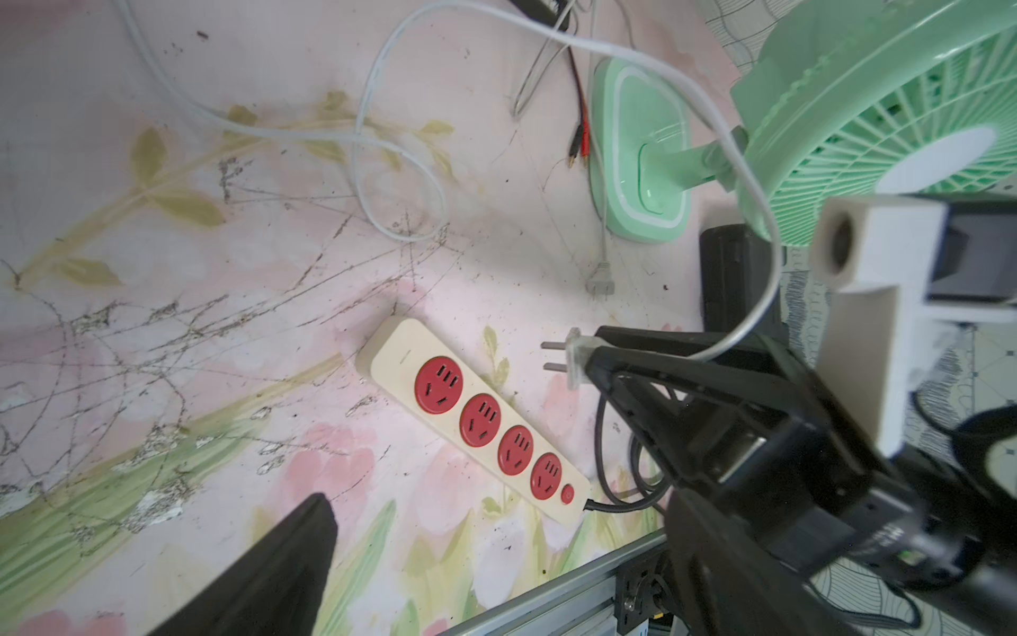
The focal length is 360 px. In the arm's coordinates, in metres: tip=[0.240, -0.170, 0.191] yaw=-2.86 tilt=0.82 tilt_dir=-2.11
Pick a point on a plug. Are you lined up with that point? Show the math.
Plug: at (598, 283)
Where the gripper would land if lowered straight down: (337, 404)
Error right in the picture: about 0.256 m
Error up in the picture: about 0.091 m
Picture right, in the arm's axes = (cos(yaw), sin(yaw)) = (cos(-2.86), sin(-2.86)) = (-0.961, -0.278)
Picture up, in the arm's axes = (-sin(yaw), cos(yaw)) = (0.278, -0.961)
Move = error right * picture right + error up * picture up = 0.256 * (-0.961, -0.278) + 0.091 * (0.278, -0.961) = (-0.221, -0.159) m
Target = tip + move = (0.240, -0.170) + (-0.221, -0.159) = (0.019, -0.329) m
Length of the move = sqrt((-0.221)^2 + (-0.159)^2) = 0.272 m
Lined up (within 0.02 m)? 0.272 >= 0.02, so no
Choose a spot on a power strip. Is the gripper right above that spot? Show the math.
Power strip: at (404, 359)
Where the gripper would land if lowered straight down: (337, 404)
Error right in the picture: about 0.033 m
Error up in the picture: about 0.028 m
Picture right, in the arm's axes = (cos(yaw), sin(yaw)) = (cos(-2.86), sin(-2.86)) = (-0.961, -0.278)
Picture up, in the arm's axes = (-sin(yaw), cos(yaw)) = (0.278, -0.961)
Move = error right * picture right + error up * picture up = 0.033 * (-0.961, -0.278) + 0.028 * (0.278, -0.961) = (-0.024, -0.036) m
Target = tip + move = (0.240, -0.170) + (-0.024, -0.036) = (0.216, -0.206) m
Length of the move = sqrt((-0.024)^2 + (-0.036)^2) = 0.043 m
Lined up (within 0.02 m)? 0.043 >= 0.02, so no
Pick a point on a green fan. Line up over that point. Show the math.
Green fan: at (877, 94)
Where the gripper would land if lowered straight down: (337, 404)
Error right in the picture: about 0.236 m
Error up in the picture: about 0.172 m
Picture right, in the arm's axes = (cos(yaw), sin(yaw)) = (cos(-2.86), sin(-2.86)) = (-0.961, -0.278)
Picture up, in the arm's axes = (-sin(yaw), cos(yaw)) = (0.278, -0.961)
Move = error right * picture right + error up * picture up = 0.236 * (-0.961, -0.278) + 0.172 * (0.278, -0.961) = (-0.179, -0.231) m
Target = tip + move = (0.240, -0.170) + (-0.179, -0.231) = (0.061, -0.401) m
Length of the move = sqrt((-0.179)^2 + (-0.231)^2) = 0.292 m
Already lined up (within 0.02 m)? 0.292 >= 0.02, so no
